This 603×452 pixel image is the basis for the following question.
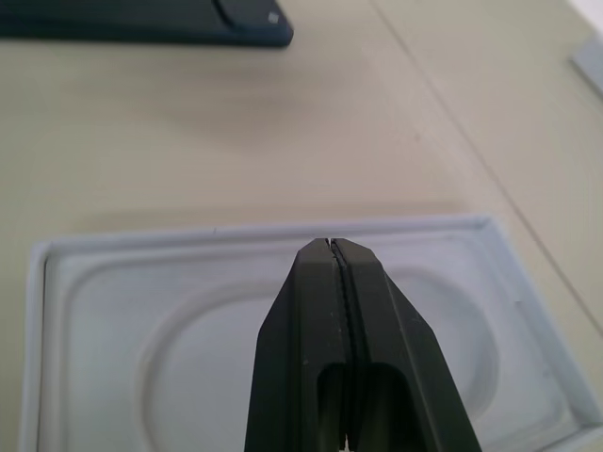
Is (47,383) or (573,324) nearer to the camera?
(47,383)

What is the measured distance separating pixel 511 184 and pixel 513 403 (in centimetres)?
14.9

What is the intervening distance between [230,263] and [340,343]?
0.296 feet

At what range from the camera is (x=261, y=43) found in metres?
0.234

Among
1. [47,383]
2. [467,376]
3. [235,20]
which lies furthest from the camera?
[235,20]

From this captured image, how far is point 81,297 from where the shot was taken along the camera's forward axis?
123 mm

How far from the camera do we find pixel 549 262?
8.49 inches

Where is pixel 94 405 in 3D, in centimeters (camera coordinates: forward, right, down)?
(11.0, -6.0, 5.4)

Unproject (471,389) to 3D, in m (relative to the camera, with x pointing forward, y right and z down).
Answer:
(0.150, 0.071, 0.067)

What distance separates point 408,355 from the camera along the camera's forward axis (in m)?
0.059

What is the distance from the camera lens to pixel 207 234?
14.3cm

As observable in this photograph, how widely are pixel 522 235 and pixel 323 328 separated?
20.4cm

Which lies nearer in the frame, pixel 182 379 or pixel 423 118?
pixel 182 379

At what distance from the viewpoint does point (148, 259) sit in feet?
0.440

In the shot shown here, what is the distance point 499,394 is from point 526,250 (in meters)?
0.096

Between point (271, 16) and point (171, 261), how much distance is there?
0.183 m

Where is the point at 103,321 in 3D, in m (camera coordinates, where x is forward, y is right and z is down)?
(0.123, -0.064, 0.032)

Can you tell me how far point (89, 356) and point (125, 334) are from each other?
1.2 centimetres

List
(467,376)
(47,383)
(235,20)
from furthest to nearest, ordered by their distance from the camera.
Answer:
1. (235,20)
2. (467,376)
3. (47,383)

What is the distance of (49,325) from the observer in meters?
0.118

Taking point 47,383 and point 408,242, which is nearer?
point 47,383

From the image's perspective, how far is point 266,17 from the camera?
0.777 ft

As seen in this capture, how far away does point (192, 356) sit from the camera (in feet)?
0.411
